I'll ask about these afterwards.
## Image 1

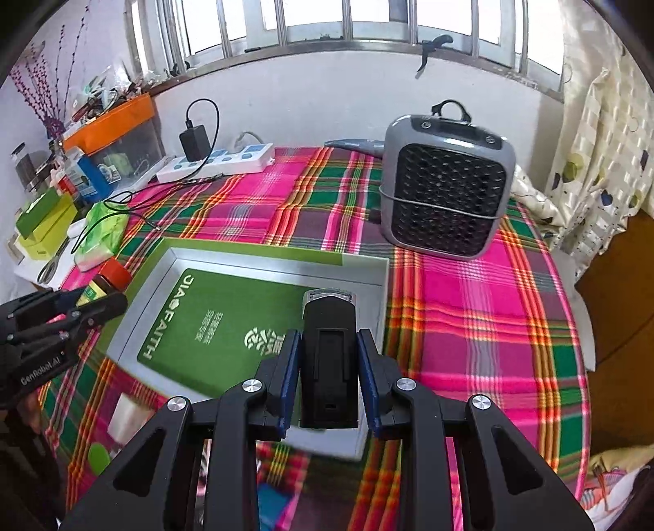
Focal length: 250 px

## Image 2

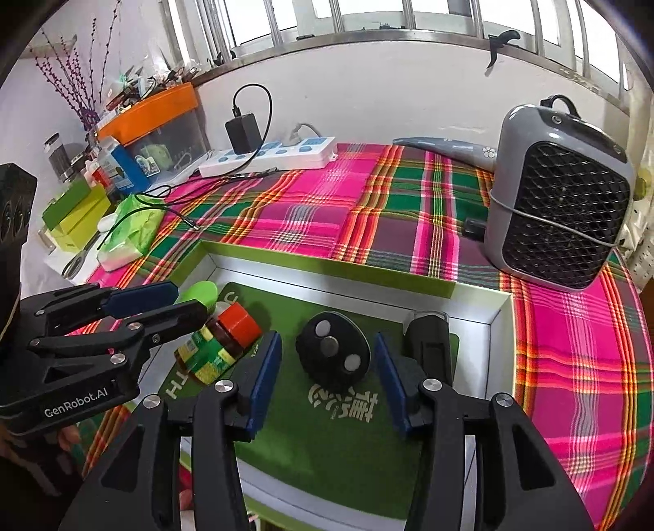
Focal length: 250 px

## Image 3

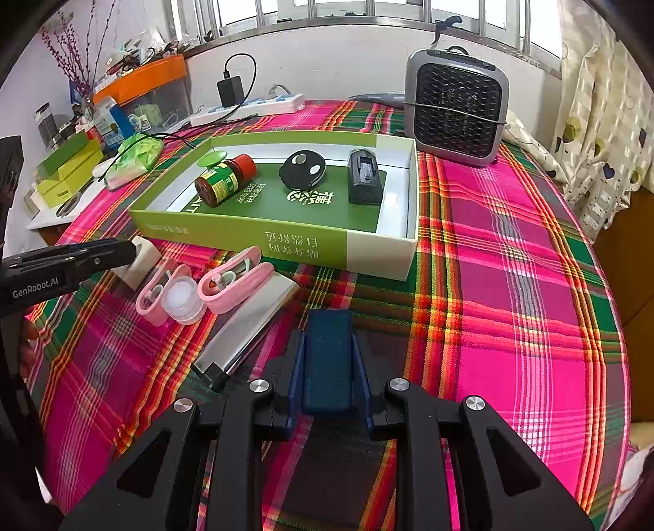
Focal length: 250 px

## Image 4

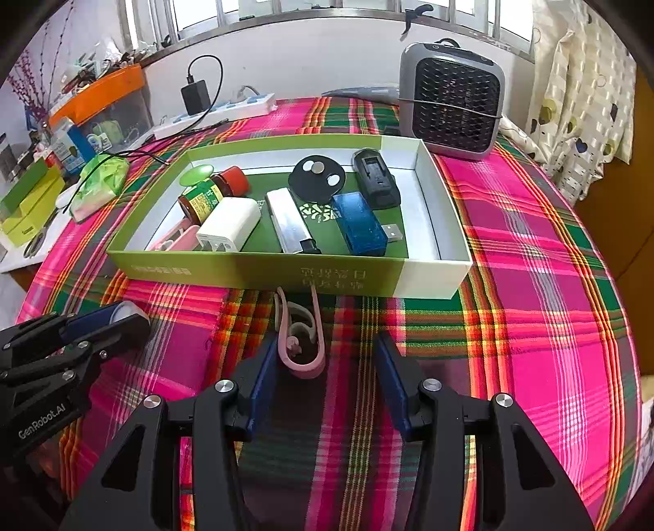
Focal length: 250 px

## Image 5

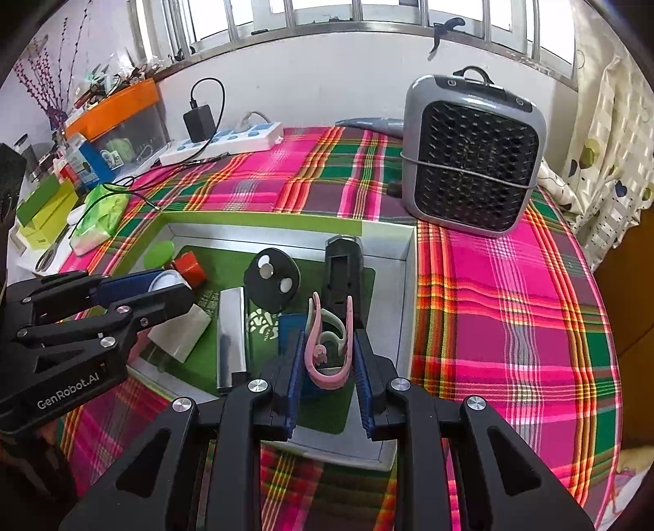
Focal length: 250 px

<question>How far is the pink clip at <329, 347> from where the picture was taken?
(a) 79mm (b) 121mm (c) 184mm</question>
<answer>b</answer>
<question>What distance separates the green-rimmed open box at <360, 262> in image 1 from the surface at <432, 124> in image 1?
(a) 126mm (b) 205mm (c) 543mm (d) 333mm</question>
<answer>a</answer>
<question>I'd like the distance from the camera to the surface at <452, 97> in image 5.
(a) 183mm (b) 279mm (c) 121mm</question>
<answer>c</answer>
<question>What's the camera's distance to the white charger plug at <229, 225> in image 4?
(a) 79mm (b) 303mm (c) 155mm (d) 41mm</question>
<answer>c</answer>
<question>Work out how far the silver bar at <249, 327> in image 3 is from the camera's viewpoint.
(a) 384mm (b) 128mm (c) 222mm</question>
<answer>b</answer>
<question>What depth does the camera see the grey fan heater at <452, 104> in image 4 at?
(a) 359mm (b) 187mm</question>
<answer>b</answer>
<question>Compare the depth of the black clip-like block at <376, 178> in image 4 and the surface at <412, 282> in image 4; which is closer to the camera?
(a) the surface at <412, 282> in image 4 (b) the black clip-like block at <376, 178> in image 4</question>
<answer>a</answer>
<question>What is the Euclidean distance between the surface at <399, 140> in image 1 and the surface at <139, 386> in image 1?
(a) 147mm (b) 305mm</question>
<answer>b</answer>
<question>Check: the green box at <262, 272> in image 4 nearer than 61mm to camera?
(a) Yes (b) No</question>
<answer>b</answer>
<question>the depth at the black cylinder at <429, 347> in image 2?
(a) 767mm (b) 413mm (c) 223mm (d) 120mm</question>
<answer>d</answer>
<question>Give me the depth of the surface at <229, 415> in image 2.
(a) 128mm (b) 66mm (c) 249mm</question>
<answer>b</answer>
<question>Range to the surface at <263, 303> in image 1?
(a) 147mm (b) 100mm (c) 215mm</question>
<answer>c</answer>
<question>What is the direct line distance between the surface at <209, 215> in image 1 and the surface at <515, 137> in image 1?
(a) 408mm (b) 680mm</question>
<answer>b</answer>
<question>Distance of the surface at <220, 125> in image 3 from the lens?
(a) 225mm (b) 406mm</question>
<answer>b</answer>
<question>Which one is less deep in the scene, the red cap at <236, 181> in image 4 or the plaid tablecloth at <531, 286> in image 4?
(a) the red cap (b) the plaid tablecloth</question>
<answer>b</answer>
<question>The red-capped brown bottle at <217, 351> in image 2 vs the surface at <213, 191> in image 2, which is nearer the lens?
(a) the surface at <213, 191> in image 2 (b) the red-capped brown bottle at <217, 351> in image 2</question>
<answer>b</answer>
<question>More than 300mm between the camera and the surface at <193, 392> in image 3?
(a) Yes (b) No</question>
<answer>b</answer>
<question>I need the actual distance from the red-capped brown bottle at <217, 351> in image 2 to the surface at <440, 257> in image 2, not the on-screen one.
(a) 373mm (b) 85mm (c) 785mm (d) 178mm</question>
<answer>d</answer>
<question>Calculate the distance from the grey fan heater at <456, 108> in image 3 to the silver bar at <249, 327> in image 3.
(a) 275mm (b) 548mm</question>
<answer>a</answer>
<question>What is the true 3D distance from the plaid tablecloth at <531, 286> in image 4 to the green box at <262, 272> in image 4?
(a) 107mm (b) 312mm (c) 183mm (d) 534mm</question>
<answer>c</answer>
